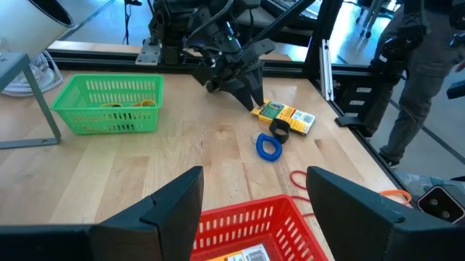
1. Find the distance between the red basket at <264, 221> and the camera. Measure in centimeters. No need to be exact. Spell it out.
twenty-six centimetres
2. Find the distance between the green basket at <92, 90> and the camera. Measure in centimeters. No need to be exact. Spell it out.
forty-three centimetres
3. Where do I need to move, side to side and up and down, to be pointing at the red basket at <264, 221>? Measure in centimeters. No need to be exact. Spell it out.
two centimetres right and twelve centimetres down
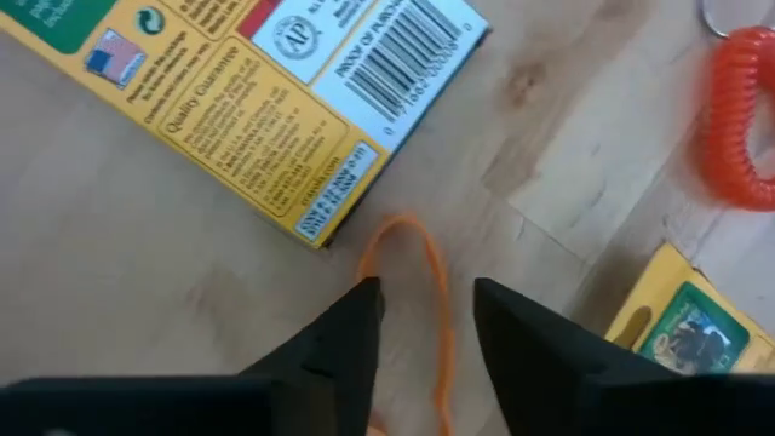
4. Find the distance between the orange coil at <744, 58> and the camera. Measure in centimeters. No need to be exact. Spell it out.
eleven centimetres
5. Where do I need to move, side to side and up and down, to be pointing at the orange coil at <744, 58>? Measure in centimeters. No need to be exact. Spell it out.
nine centimetres right and six centimetres up
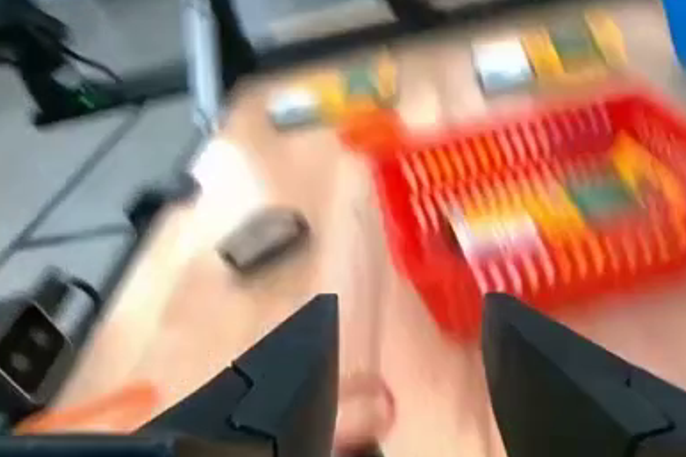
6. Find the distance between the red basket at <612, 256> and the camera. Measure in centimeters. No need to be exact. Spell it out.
twenty-four centimetres
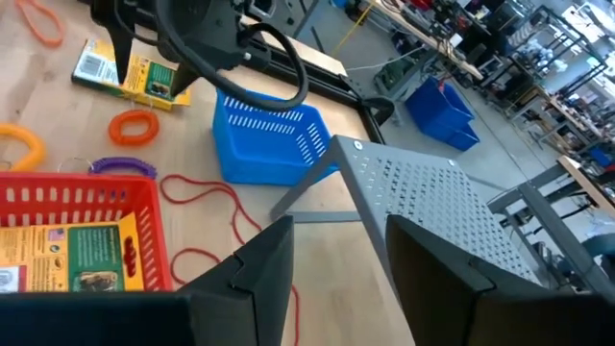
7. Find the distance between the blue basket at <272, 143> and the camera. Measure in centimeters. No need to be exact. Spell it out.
forty-four centimetres
